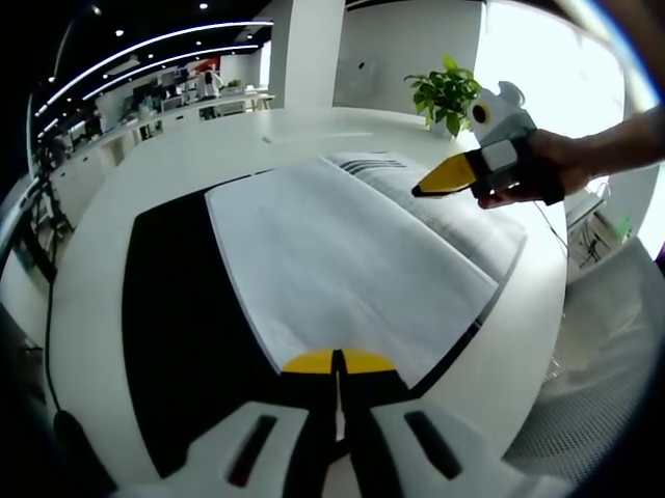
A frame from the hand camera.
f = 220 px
Would you say pixel (x=502, y=234) sits under 0.09 meters away from the camera? Reply YES or NO.
=> NO
Which is the far one, pixel (x=411, y=146) or pixel (x=261, y=188)?
=> pixel (x=411, y=146)
What distance separates pixel (x=367, y=80) from the camera, in m? Leave out the unit.
=> 2.516
Along the viewing direction, how far away is pixel (x=189, y=119), in m? Leave out the unit.
=> 1.489
Pixel (x=322, y=134) to pixel (x=502, y=234), how far, in m? Leave out the unit.
=> 0.447
Is the camera more than 0.3 meters away from pixel (x=322, y=134)? Reply YES or NO.
=> YES
From where this photo was taken, how far away is pixel (x=380, y=73), in m? Leave out the unit.
=> 2.310
